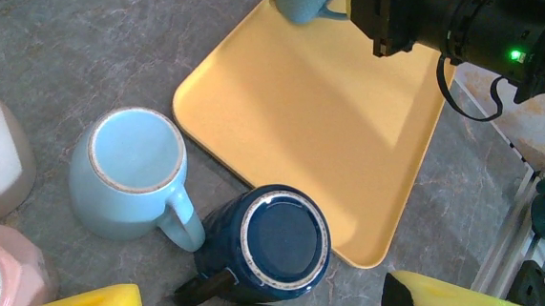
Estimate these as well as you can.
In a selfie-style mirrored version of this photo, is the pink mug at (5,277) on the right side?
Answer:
yes
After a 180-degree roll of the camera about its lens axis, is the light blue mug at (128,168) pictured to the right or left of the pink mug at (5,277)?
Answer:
left
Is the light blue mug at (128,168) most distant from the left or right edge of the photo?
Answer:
right
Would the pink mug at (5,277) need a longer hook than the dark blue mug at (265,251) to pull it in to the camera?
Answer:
no
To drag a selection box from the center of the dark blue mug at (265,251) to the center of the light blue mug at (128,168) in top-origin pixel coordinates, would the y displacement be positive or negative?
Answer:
negative
